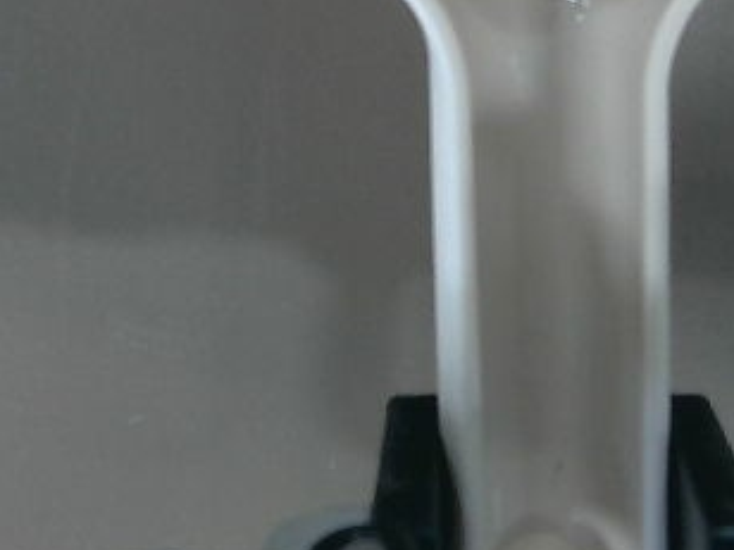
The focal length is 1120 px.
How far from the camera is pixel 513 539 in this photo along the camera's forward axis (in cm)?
15.2

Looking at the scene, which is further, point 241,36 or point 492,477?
point 241,36

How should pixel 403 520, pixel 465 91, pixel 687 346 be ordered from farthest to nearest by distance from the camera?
pixel 687 346, pixel 465 91, pixel 403 520

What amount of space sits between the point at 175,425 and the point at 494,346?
94 mm

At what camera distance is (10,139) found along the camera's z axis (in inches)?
8.14

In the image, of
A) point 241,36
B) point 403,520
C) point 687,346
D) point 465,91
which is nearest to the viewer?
point 403,520

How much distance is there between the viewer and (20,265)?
0.215 metres

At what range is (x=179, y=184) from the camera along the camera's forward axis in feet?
0.689

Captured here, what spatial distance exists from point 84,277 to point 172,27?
0.050 meters

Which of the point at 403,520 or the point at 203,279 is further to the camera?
the point at 203,279

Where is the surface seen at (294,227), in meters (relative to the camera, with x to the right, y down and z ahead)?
(-0.014, -0.009, 0.213)

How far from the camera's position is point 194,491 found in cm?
23.1

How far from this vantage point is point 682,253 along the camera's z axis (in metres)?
0.216

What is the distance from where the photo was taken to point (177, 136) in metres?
0.207

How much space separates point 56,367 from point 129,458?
23 millimetres

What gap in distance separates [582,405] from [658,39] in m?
0.051

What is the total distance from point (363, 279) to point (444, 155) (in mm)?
72

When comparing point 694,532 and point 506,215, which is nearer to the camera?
point 694,532

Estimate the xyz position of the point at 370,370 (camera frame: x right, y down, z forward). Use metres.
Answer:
(0.001, 0.019, 0.223)

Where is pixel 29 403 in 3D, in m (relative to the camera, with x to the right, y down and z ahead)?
(-0.064, 0.024, 0.224)

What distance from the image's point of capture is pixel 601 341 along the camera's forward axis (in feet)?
0.492

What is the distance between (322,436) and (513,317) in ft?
0.276

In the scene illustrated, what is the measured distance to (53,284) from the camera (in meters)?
0.216
